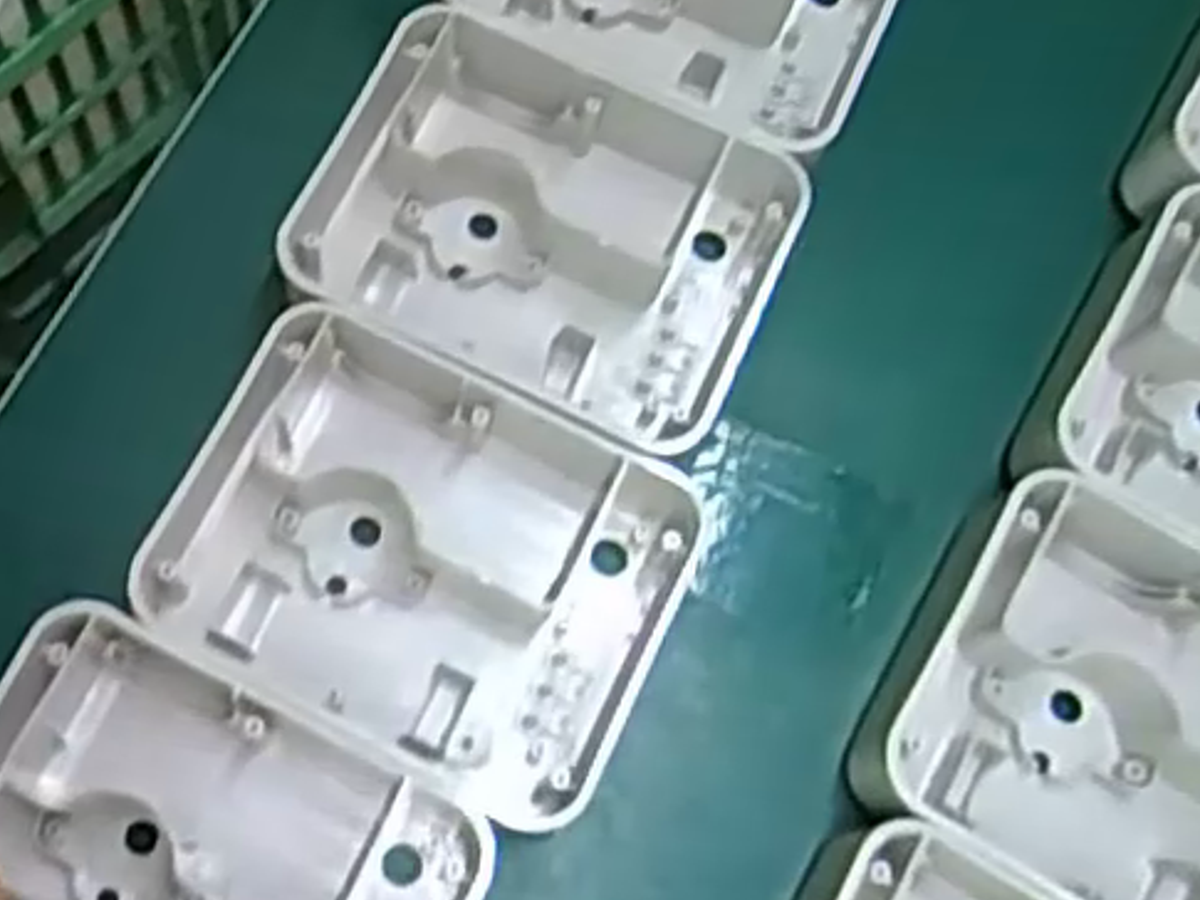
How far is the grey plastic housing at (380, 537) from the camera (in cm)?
41.7
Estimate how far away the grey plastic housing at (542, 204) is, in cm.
45.2
